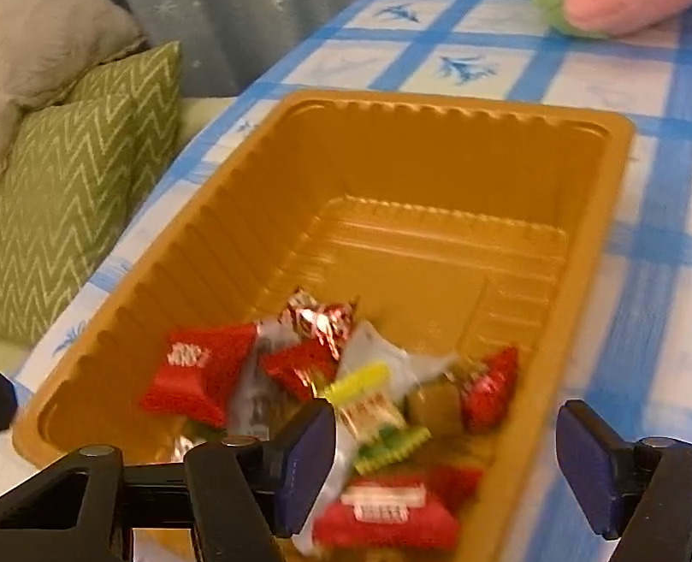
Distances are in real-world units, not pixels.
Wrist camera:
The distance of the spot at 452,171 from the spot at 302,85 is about 23.4cm.
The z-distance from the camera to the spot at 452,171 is 36.5cm.
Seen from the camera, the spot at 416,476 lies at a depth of 22.8cm.
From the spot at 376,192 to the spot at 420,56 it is 19.5cm.
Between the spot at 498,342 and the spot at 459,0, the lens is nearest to the spot at 498,342.
